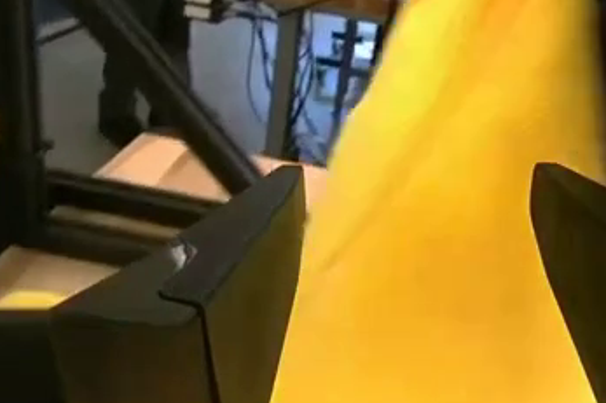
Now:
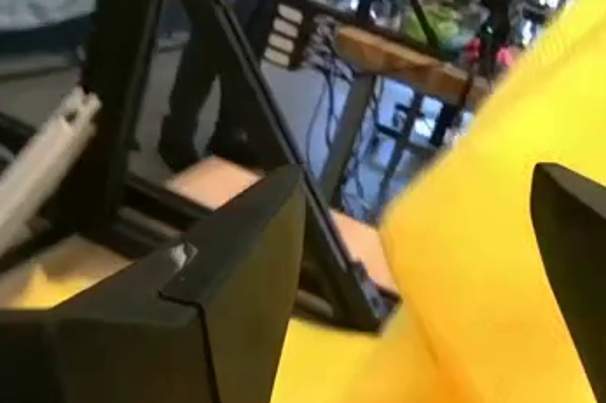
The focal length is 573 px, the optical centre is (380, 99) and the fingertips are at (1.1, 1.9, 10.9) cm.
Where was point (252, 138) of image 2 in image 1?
[161, 114]
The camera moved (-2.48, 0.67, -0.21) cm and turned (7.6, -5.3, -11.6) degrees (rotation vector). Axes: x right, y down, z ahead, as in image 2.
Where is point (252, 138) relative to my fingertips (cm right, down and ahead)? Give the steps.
Match in image 1: (161, 114)
Lens distortion: small
Without the rotation = (161, 114) rotated by (-7.6, 5.3, 11.6) degrees = (212, 150)
Shift in x = 212 - 252 = -40 px
Pixels from centre = 212 - 380 = -168 px
Depth = (focal length × move right - pixels from centre × move ahead) / shift = (573 × (-2.48) - (-168) × (-0.21)) / (-40) = (-1421.04 - 35.28) / (-40) = -1456.32 / (-40) = 36.4 cm
Right of the camera = (x - centre x) × depth / focal length = (252 - 380) × 36.4 / 573 = -8.1 cm
Down from the camera = (y - centre y) × depth / focal length = (138 - 99) × 36.4 / 573 = 2.5 cm
From the fingertips = (right, down, depth) - fingertips = (-8.1, 2.5, 36.4) - (1.1, 1.9, 10.9) = (-9.2, 0.6, 25.5) cm
Would the fingertips close on that exact spot? no
